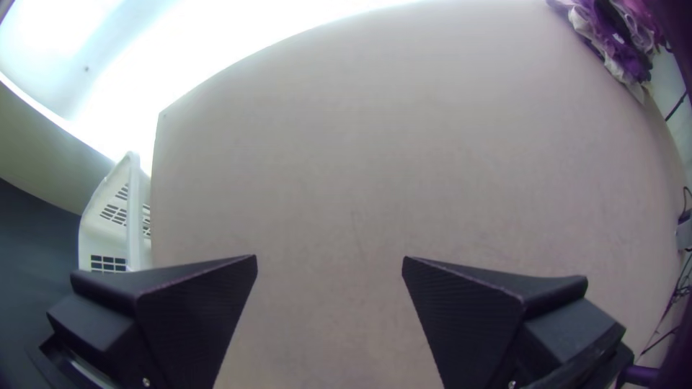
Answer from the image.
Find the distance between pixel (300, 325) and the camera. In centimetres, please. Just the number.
22.4
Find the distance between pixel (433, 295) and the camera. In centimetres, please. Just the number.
8.0
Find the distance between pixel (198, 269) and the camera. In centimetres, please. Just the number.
6.9
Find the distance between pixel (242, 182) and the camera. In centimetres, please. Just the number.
29.4
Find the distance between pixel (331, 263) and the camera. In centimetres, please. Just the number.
23.7
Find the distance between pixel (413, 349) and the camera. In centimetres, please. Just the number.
19.1
